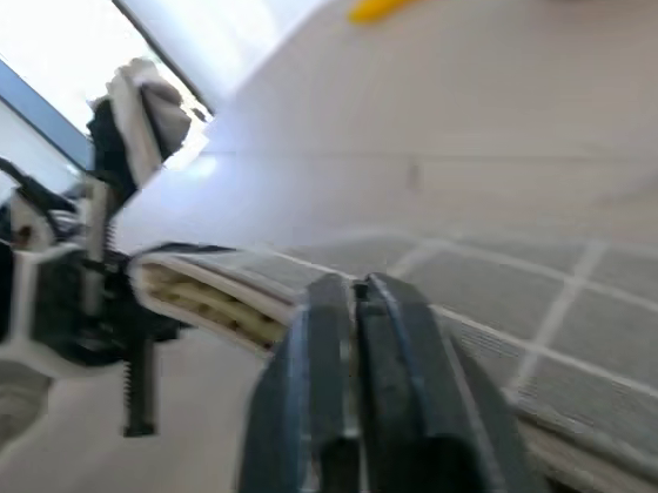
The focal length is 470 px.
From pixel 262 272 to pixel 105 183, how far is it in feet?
0.45

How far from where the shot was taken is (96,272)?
0.21 meters

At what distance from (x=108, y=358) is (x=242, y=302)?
14.1cm

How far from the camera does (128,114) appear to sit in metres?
1.01

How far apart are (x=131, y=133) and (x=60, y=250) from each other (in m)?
0.90

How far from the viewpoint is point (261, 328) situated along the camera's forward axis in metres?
0.12

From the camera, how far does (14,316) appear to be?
0.19m

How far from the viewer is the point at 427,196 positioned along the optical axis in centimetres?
29.2

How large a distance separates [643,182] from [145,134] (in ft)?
3.31

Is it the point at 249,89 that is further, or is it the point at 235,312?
the point at 249,89

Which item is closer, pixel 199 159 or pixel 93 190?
pixel 93 190

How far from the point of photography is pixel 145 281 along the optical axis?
0.15 meters

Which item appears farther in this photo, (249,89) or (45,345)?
(249,89)

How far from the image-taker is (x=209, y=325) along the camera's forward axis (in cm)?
12.7

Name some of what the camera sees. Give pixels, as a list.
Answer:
- gridded fabric (559,317)

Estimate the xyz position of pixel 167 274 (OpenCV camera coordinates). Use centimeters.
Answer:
(-5.0, 0.9, 14.1)

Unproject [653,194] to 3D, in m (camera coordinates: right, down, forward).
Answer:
(0.139, -0.022, 0.203)

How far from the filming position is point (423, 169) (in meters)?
0.32
